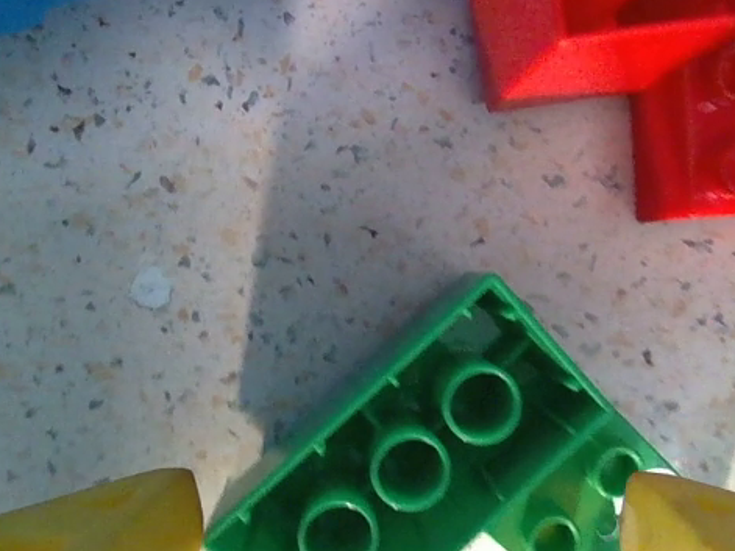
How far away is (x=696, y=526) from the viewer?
69mm

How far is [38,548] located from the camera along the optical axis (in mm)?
72

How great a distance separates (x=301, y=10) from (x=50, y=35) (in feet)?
0.15

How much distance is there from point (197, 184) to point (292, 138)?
0.066ft

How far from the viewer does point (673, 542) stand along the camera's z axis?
74 millimetres

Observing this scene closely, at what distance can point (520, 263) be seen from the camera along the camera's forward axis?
4.78 inches

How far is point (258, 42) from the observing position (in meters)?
0.12

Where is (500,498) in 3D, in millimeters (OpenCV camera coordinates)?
(22, 37, 100)

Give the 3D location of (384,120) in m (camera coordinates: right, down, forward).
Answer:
(0.003, -0.030, 0.119)

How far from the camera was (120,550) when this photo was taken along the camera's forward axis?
71 mm

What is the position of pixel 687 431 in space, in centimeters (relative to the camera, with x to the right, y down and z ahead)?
(6.8, 3.3, 12.5)

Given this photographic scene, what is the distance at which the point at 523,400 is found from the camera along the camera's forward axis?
10.8 cm

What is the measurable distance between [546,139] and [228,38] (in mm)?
65

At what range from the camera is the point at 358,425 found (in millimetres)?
107

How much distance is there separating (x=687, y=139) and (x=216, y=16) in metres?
0.09

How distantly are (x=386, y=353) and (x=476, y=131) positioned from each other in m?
0.05

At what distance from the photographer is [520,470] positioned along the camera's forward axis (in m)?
0.10

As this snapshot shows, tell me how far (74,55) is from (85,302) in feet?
0.15
